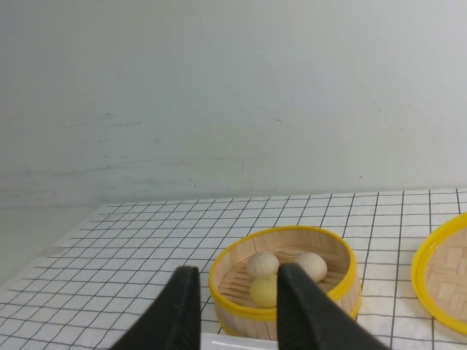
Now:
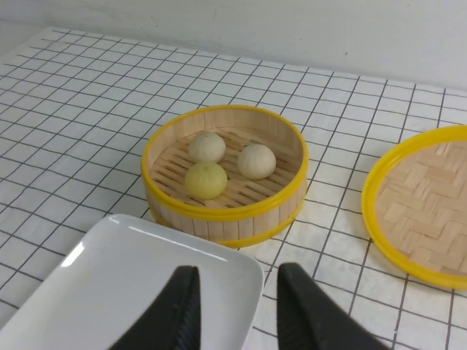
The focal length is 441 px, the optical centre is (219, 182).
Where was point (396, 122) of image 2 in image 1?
[423, 221]
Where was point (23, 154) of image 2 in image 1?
[99, 304]
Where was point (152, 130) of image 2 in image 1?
[208, 264]
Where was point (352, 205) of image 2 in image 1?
[406, 292]
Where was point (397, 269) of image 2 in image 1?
[465, 337]
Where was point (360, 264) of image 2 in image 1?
[430, 340]
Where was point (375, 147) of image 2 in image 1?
[412, 244]
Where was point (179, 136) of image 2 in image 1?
[235, 262]
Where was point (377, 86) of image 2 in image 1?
[397, 197]
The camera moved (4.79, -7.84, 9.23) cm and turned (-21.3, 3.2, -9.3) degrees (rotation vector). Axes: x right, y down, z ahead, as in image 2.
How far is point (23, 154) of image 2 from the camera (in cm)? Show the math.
Match in image 1: (99, 304)
Lens distortion: small
With the camera's turn undone = (99, 304) rotated by (21.3, -3.2, 9.3) degrees = (70, 115)
Shift in x = 70 − 23 = 47 px
Pixels from centre = 70 − 219 = -149 px
Depth = (focal length × move right − pixels from centre × move ahead) / shift = (441 × 4.79 − (-149) × 9.23) / 47 = (2112.39 − (-1375.27)) / 47 = 3487.66 / 47 = 74.2 cm
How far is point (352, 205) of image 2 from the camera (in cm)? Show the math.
Match in image 1: (406, 292)
Lens distortion: small
With the camera's turn undone = (406, 292) rotated by (21.3, -3.2, 9.3) degrees = (366, 151)
Shift in y = 151 − 205 = -54 px
Pixels from centre = 151 − 182 = -31 px
Depth = (focal length × move down − pixels from centre × move ahead) / shift = (441 × (-7.84) − (-31) × 9.23) / (-54) = (-3457.44 − (-286.13)) / (-54) = -3171.31 / (-54) = 58.7 cm
